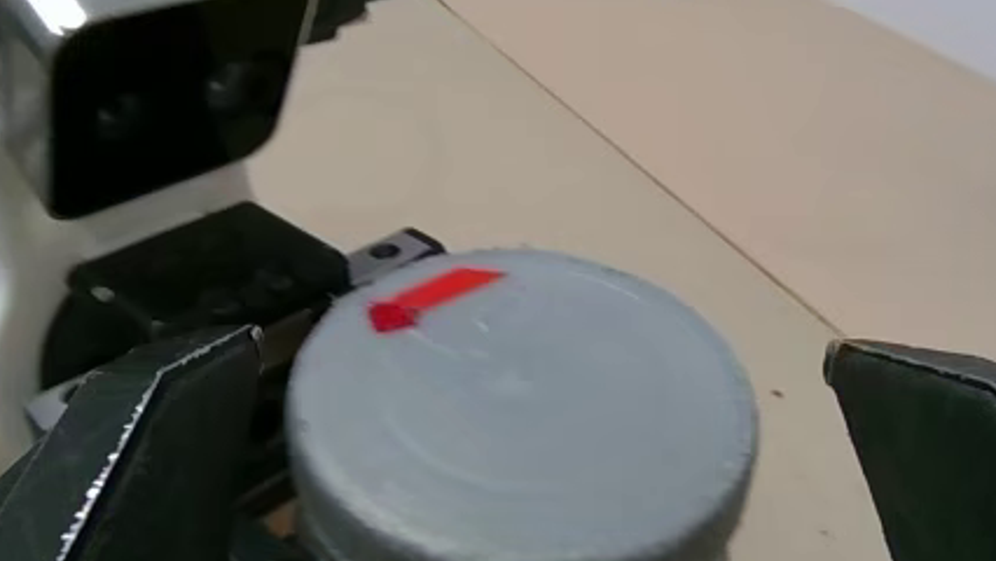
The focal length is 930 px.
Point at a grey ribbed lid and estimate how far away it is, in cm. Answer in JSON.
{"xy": [522, 419], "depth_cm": 9.5}
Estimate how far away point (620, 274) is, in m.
0.12
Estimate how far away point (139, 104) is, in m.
0.13
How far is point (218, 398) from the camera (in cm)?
8.6
